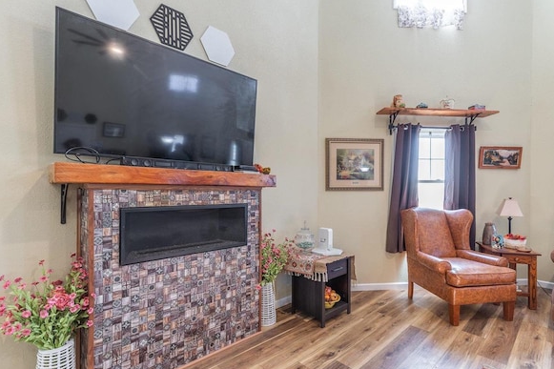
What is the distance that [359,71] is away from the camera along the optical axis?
11.4 feet

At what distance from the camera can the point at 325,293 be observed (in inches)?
106

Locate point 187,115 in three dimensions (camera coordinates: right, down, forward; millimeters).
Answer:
(-654, -501, 2131)

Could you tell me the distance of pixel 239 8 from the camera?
2.74m

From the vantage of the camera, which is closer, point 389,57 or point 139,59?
point 139,59

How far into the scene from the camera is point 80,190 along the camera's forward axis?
1826 millimetres

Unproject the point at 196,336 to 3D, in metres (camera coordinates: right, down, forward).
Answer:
(-0.58, 1.11, 2.11)

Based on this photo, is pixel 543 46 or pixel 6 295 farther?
pixel 543 46

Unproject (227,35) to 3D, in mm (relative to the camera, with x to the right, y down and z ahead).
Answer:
(-444, -1342, 2622)

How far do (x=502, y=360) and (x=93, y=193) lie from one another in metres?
2.99

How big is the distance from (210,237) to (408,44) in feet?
10.8

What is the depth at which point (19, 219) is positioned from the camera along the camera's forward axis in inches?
66.7

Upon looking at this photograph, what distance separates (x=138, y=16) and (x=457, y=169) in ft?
11.9

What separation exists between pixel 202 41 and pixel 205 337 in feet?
7.79

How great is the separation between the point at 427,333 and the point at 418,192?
1.72 metres

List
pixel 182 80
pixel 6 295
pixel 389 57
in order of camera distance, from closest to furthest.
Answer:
pixel 6 295 < pixel 182 80 < pixel 389 57

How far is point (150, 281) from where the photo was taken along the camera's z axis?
189cm

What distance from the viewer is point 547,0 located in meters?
3.50

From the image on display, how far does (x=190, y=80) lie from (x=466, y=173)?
10.7ft

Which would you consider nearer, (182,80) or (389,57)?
(182,80)

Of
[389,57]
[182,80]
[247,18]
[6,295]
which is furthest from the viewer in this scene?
[389,57]

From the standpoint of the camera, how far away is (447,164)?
11.7 ft

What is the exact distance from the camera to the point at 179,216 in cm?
223
